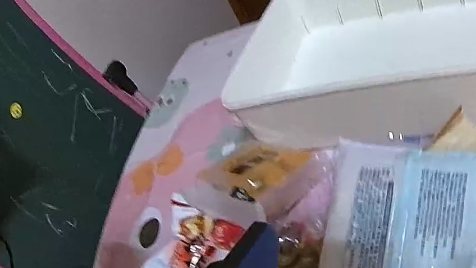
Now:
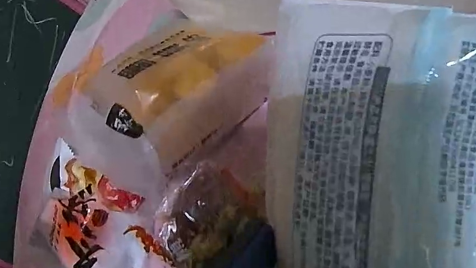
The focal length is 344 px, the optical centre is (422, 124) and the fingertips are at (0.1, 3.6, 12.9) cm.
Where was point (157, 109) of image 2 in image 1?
[260, 190]
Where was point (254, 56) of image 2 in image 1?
[306, 164]
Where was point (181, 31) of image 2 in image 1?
[258, 147]
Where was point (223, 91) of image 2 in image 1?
[292, 183]
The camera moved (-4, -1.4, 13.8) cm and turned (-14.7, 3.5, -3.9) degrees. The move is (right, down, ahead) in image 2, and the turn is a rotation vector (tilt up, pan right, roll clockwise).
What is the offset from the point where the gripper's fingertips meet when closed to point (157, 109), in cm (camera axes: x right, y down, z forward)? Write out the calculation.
In image 1: (260, 190)
Lens distortion: too large to triangulate
Depth by eye ≈ 10.6 cm
Right of the camera ≈ -10.5 cm
Down from the camera ≈ -0.6 cm
Offset = (right, down, depth) − fingertips = (-10.5, -0.6, 10.6) − (0.1, 3.6, 12.9) = (-10.6, -4.2, -2.3) cm
Would closing now pinch that exact spot? no
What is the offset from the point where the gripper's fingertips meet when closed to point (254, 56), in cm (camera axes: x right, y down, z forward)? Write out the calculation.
In image 1: (306, 164)
Lens distortion: too large to triangulate
Depth by eye ≈ 15.5 cm
Right of the camera ≈ -8.4 cm
Down from the camera ≈ -3.4 cm
Offset = (right, down, depth) − fingertips = (-8.4, -3.4, 15.5) − (0.1, 3.6, 12.9) = (-8.5, -7.0, 2.6) cm
Would closing now pinch that exact spot? no
